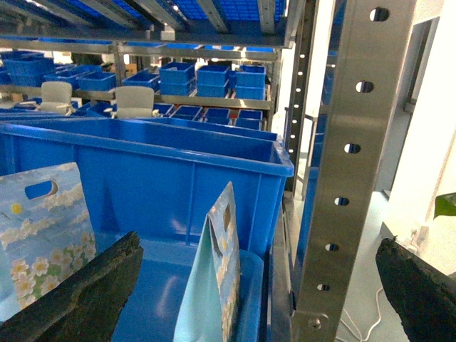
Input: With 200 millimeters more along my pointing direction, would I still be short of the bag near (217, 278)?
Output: No
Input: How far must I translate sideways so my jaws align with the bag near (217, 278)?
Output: Left 2.3 centimeters
